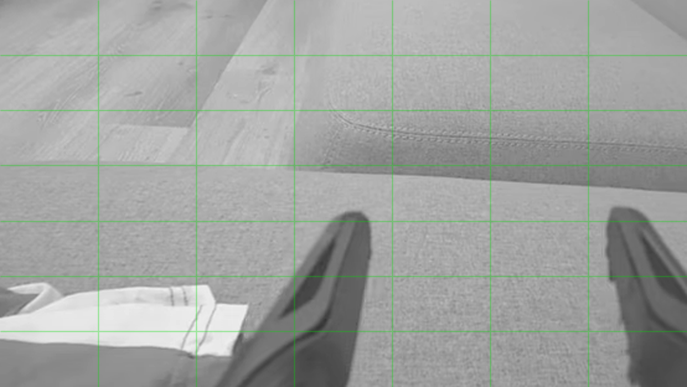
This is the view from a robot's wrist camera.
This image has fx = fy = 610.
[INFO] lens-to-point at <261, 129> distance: 50.1 inches
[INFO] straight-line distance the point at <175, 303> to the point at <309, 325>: 8.3 inches
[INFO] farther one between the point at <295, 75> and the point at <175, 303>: the point at <295, 75>
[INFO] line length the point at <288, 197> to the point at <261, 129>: 35.4 inches
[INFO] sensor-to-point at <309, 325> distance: 3.3 inches
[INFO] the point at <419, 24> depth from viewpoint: 29.3 inches
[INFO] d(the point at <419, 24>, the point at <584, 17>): 10.0 inches
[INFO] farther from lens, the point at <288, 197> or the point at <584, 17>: the point at <584, 17>
